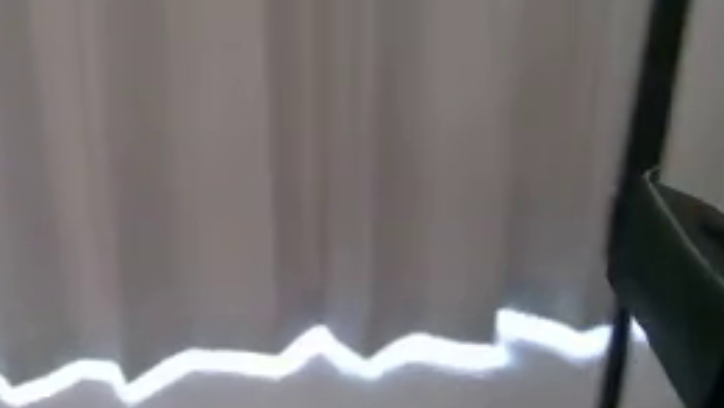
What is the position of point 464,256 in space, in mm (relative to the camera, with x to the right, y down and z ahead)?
(167, 91, 1605)

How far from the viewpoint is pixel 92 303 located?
4.755 ft

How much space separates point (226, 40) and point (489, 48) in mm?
411

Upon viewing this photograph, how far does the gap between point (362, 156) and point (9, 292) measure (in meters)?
0.614

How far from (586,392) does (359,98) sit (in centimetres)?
60.2

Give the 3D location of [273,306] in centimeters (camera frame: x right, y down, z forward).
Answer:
(-15.6, 17.6, 155.2)

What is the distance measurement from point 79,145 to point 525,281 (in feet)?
2.660

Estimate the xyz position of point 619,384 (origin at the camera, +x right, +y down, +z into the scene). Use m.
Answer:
(0.280, 0.202, 1.070)

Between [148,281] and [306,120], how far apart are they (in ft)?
1.217

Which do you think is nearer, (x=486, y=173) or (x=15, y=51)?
(x=15, y=51)

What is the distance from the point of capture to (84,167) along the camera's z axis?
4.495 feet

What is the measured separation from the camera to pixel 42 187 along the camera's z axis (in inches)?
53.74

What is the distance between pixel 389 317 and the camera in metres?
1.588

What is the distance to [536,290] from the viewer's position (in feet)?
5.501

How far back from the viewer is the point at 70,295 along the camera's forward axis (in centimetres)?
144.2

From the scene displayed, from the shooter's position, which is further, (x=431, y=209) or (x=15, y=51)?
(x=431, y=209)

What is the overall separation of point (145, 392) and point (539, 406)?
629 millimetres

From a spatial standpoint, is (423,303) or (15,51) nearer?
(15,51)

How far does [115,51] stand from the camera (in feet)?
4.322

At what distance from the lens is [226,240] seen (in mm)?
1485

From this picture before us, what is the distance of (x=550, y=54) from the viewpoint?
149.4 centimetres
